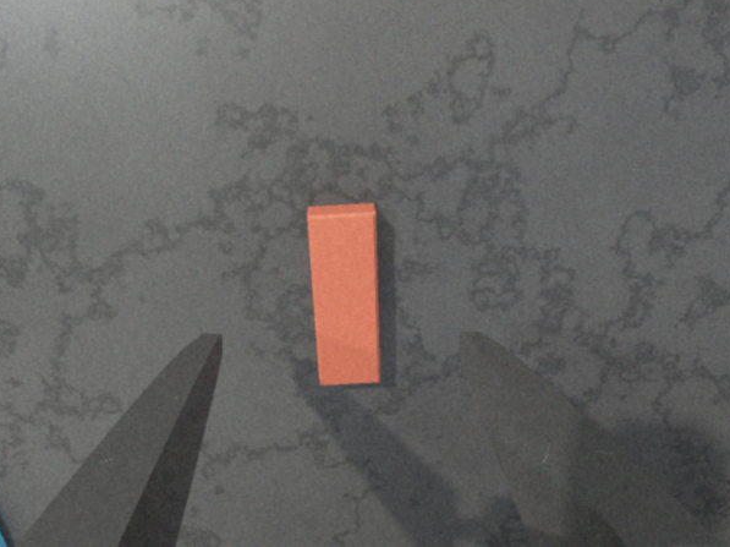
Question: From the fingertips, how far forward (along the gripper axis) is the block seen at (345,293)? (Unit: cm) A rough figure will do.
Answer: about 2cm

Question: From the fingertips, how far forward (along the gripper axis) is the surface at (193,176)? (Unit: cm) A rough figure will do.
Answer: about 4cm

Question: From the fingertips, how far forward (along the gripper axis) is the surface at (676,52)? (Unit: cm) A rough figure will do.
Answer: about 3cm

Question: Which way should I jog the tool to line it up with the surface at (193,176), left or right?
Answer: left

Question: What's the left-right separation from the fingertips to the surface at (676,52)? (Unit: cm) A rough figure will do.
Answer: right: 13cm

